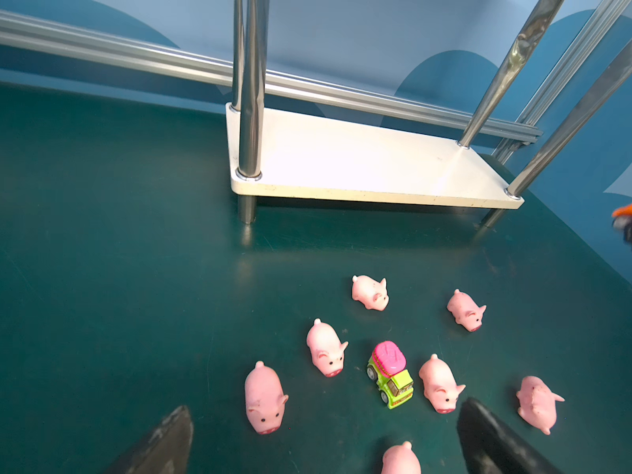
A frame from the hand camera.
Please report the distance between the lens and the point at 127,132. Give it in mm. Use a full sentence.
Looking through the camera, the point at 127,132 is about 424 millimeters away.

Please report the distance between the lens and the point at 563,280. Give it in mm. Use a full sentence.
Looking through the camera, the point at 563,280 is about 450 millimeters away.

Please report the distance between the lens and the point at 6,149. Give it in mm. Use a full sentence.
Looking through the camera, the point at 6,149 is about 343 millimeters away.

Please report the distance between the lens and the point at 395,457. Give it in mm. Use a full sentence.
Looking through the camera, the point at 395,457 is about 196 millimeters away.

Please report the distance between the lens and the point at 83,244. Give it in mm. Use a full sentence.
Looking through the camera, the point at 83,244 is about 281 millimeters away.

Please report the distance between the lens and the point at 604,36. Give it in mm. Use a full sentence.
Looking through the camera, the point at 604,36 is about 608 millimeters away.

